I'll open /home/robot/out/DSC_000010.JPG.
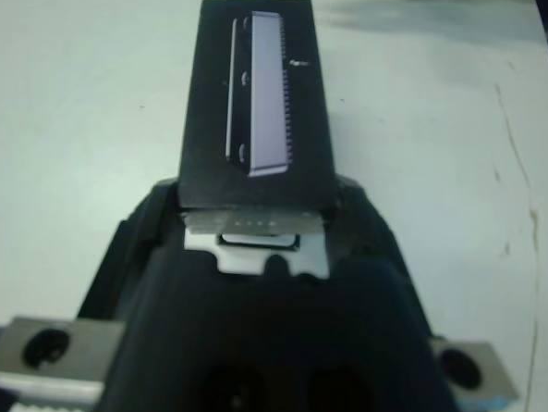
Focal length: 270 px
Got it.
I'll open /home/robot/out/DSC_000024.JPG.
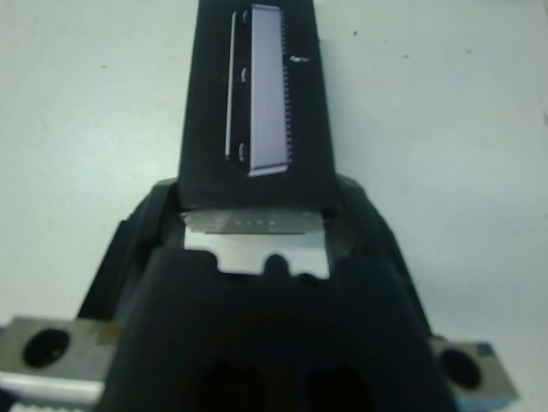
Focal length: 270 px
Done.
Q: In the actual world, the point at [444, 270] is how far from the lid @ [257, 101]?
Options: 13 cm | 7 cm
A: 13 cm
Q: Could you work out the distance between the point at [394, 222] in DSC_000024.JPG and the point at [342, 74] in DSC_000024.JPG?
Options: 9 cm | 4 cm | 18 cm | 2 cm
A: 9 cm
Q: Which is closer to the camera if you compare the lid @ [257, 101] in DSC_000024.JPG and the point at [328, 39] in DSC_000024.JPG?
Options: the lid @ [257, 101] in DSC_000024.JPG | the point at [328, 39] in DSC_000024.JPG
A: the lid @ [257, 101] in DSC_000024.JPG
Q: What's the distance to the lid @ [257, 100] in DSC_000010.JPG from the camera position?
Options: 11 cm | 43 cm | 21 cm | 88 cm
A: 11 cm
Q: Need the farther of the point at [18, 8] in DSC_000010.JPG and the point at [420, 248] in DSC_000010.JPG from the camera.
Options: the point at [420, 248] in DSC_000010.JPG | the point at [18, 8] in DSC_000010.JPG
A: the point at [18, 8] in DSC_000010.JPG
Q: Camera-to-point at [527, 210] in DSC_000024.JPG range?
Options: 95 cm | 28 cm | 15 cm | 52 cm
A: 15 cm
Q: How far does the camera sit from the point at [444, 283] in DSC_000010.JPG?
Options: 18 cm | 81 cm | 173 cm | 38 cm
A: 18 cm
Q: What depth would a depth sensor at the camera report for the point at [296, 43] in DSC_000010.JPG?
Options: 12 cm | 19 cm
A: 12 cm
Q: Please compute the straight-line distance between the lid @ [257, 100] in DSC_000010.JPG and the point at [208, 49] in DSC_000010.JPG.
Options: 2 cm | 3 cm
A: 3 cm
